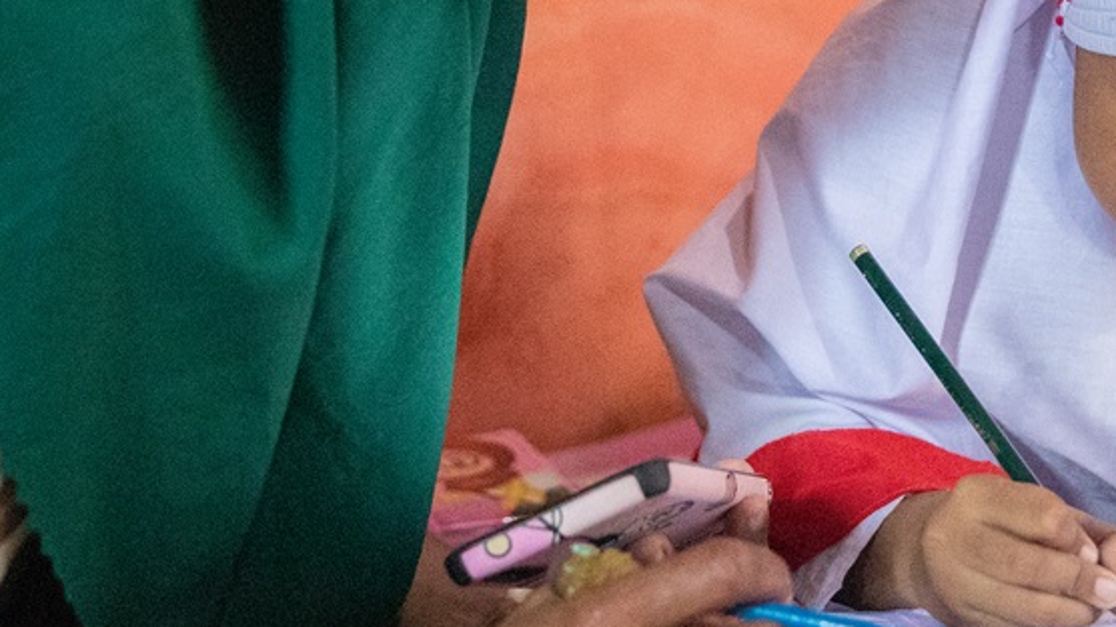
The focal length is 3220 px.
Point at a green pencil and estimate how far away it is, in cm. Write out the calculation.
Position in the image: (944, 369)
Edges: (854, 249), (1026, 481)
Apparent span = sqrt((1026 - 854)^2 + (481 - 249)^2) = 289 px
True span ≈ 10.1 cm
Distance = focal length * true span / apparent span = 3220 * 10.1 / 289 = 112.5 cm
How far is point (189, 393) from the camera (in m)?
0.99
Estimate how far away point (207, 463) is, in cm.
100.3
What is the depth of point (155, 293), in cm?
97.7
